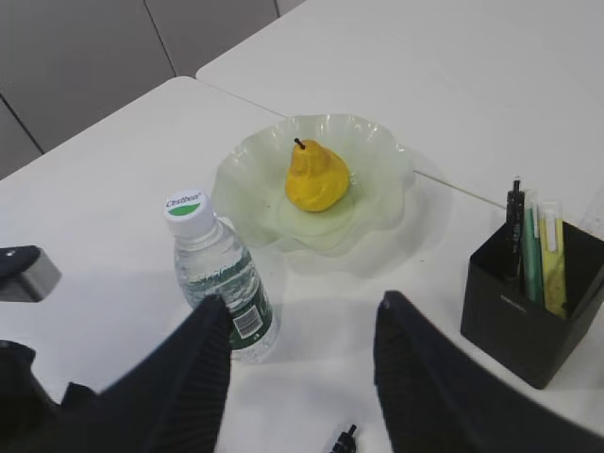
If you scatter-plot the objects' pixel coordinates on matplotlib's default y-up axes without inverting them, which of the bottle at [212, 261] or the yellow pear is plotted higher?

the bottle

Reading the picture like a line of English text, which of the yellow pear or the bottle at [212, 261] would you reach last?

the yellow pear

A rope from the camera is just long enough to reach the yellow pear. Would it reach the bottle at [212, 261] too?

yes

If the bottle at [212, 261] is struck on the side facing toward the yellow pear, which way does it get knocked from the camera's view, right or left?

left

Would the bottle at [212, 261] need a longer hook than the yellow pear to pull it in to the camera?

no

